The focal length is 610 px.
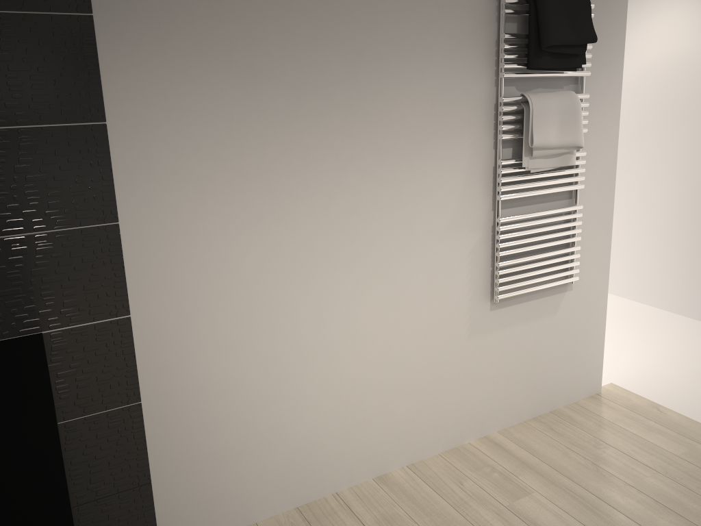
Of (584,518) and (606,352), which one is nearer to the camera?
(584,518)

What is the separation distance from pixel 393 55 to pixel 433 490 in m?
1.60

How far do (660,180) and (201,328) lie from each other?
329 cm

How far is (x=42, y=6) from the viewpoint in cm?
154

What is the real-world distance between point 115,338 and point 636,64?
368 cm

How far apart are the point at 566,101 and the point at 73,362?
1982 millimetres

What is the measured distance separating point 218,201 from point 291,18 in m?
0.60

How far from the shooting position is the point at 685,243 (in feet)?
12.7

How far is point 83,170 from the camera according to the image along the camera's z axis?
1655mm

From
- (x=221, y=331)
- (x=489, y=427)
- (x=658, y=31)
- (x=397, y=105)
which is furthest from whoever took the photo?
(x=658, y=31)

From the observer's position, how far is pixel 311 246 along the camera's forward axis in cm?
205

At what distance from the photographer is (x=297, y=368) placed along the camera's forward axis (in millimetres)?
2111

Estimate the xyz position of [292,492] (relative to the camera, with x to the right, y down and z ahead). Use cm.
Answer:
(-21, 90, 220)

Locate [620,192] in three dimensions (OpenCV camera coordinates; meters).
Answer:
(1.88, -0.35, 4.23)

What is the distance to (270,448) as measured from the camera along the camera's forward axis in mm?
2118

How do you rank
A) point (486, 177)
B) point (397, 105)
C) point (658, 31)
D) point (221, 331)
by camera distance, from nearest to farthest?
1. point (221, 331)
2. point (397, 105)
3. point (486, 177)
4. point (658, 31)

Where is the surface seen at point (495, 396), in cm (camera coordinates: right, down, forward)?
(63, 66, 262)

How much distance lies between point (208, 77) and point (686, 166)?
3218 mm

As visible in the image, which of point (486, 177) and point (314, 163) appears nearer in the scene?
point (314, 163)

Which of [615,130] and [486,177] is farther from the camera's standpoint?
[615,130]

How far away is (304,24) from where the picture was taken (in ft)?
6.19

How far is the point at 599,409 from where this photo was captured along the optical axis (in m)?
2.83

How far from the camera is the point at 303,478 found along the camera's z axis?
87.0 inches
